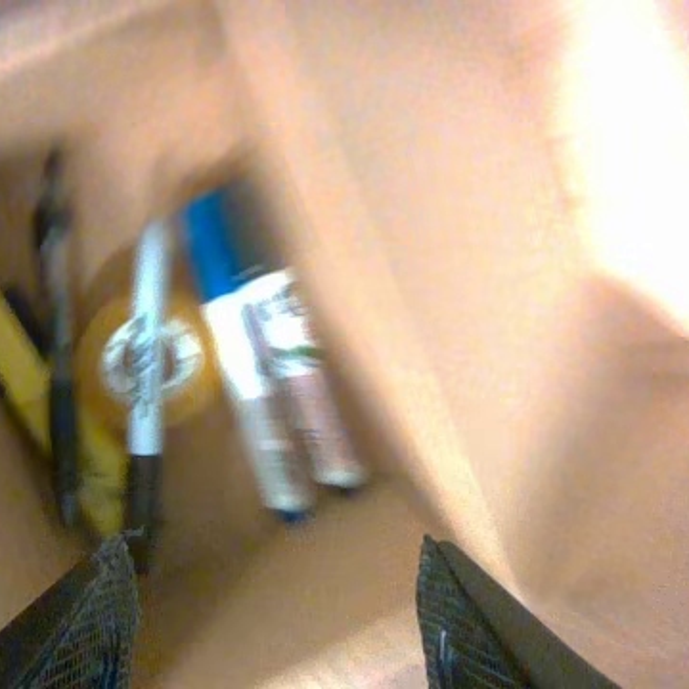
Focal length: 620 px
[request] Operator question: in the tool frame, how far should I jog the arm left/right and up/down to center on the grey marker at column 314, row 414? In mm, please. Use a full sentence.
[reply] Aligning the claw with the grey marker at column 314, row 414 in gripper coordinates takes 14 millimeters to the right and 69 millimeters down.
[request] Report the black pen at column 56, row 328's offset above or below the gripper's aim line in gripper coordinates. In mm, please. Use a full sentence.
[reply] For the arm to point straight at the black pen at column 56, row 328, its up/down shift in the gripper's own frame is 23 millimeters down.
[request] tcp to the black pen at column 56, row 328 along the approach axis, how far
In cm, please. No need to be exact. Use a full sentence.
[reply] Measured along the approach axis, the fingertips are short of the black pen at column 56, row 328 by 15 centimeters.
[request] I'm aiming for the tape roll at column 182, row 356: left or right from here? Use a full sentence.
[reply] The side of the gripper that the tape roll at column 182, row 356 is on is the left.
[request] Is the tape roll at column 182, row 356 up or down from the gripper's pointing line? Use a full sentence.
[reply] For pointing at the tape roll at column 182, row 356, the required vertical shift in the gripper's own frame is down.
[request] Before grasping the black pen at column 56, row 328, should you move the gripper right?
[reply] nope
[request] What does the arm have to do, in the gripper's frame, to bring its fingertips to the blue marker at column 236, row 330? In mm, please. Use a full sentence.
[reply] In the end effector's own frame, reaching the blue marker at column 236, row 330 takes a move of 18 millimeters to the left, 27 millimeters down and 155 millimeters forward.
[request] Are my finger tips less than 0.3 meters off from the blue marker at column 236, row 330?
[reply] yep
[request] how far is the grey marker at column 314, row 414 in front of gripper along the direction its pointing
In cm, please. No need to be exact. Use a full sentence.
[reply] The remaining forward travel before the fingers are even with the grey marker at column 314, row 414 is 16 centimeters.
